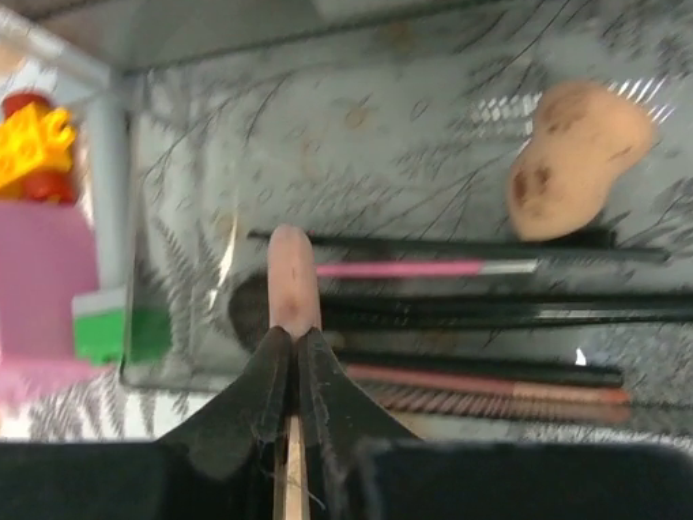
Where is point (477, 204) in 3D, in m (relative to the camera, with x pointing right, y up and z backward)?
(0.052, 0.022, -0.245)

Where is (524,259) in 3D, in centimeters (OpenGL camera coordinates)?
(6.8, 0.0, -23.4)

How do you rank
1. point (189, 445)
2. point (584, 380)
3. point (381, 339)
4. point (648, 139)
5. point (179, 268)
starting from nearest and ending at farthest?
point (189, 445)
point (648, 139)
point (584, 380)
point (381, 339)
point (179, 268)

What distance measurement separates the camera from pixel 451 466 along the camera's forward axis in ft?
0.125

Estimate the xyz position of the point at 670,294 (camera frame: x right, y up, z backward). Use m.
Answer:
(0.112, -0.012, -0.214)

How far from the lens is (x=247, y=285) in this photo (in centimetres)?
25.4

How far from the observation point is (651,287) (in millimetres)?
223

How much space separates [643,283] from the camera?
0.223 m

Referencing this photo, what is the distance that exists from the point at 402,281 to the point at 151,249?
131 millimetres

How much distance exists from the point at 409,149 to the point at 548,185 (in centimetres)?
7.2

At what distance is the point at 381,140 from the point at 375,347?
0.294ft

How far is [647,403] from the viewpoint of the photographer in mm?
220

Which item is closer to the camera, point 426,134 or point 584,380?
point 584,380

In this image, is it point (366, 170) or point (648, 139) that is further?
point (366, 170)

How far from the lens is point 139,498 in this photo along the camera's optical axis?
4.0cm

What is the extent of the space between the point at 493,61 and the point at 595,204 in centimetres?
8.0

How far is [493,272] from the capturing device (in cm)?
23.8

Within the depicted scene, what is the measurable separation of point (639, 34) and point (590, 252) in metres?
0.086

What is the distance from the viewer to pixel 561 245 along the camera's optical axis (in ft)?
0.734

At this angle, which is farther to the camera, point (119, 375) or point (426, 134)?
point (119, 375)

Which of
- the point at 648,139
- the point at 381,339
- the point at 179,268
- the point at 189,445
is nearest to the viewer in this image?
the point at 189,445

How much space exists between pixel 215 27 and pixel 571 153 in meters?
0.126

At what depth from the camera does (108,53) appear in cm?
21.5
